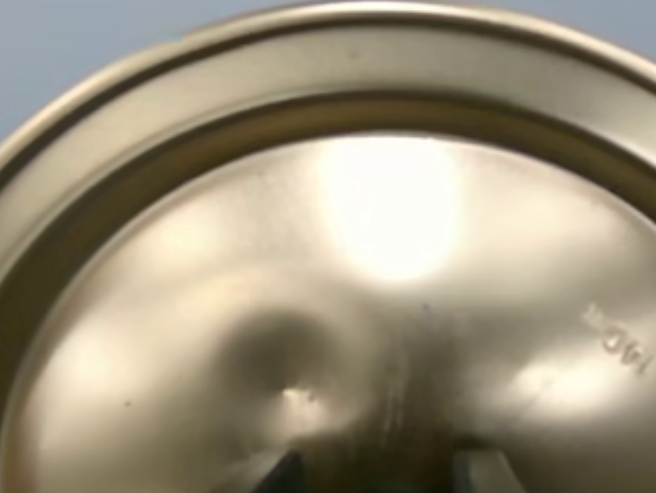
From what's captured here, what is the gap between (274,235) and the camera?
0.483ft

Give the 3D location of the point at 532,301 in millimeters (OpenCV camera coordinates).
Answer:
(35, 10, 139)

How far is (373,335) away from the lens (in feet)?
0.468

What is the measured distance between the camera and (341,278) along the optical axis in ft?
0.473

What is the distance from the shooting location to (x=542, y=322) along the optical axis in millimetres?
139

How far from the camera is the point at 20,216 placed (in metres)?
0.151

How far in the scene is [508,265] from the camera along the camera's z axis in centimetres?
14.0

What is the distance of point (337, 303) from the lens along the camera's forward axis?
0.144 meters

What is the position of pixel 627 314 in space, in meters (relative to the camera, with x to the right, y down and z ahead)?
(0.052, 0.012, 0.137)

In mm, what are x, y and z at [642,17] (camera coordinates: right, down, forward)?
(131, -97, 332)

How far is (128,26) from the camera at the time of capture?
36.2cm

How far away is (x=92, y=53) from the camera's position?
37.0 centimetres
